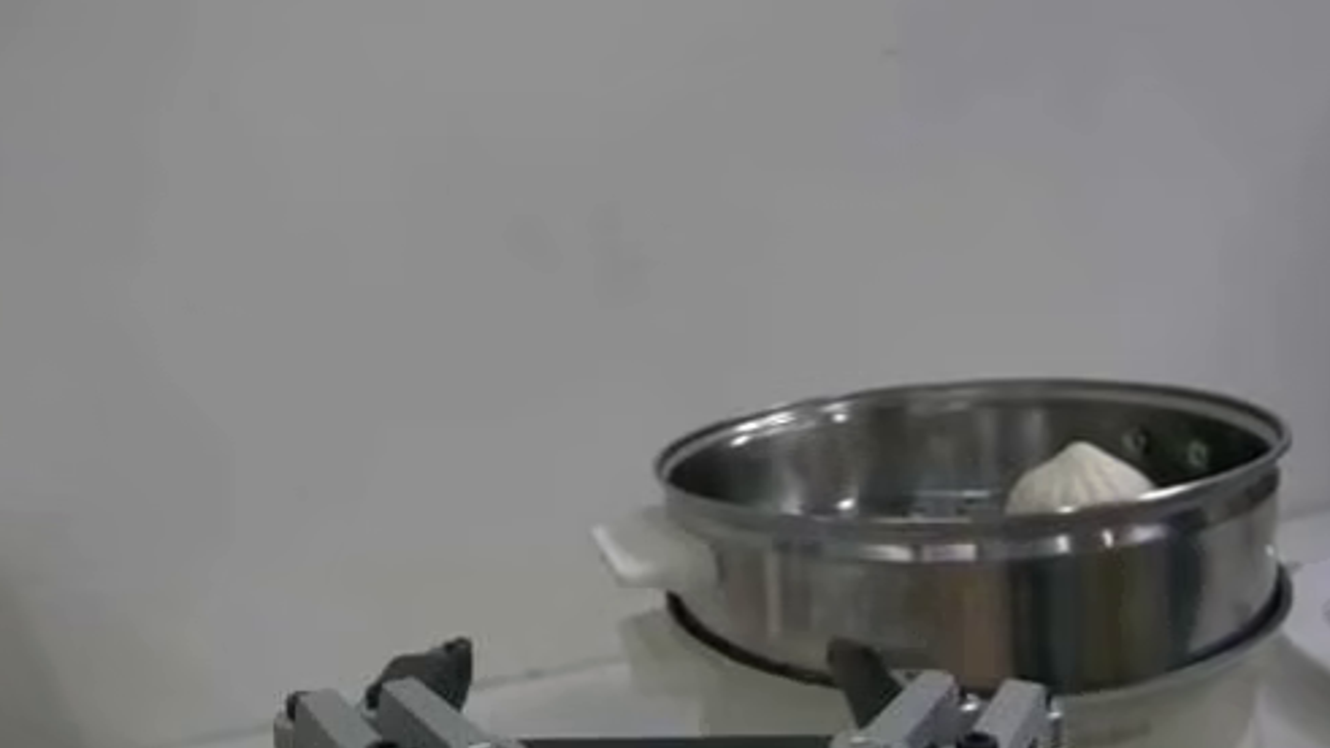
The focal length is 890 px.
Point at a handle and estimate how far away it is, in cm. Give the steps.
Location: (656, 556)
Edge pixels: (614, 570), (698, 539)
Size in pixels = √((698 - 614)² + (570 - 539)²) = 90 px
True size ≈ 4.1 cm
Distance from the camera = focal length · true size / size in pixels = 890 · 4.1 / 90 = 40.5 cm
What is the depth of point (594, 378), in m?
0.713
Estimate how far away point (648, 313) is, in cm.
71.1
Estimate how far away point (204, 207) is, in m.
0.635
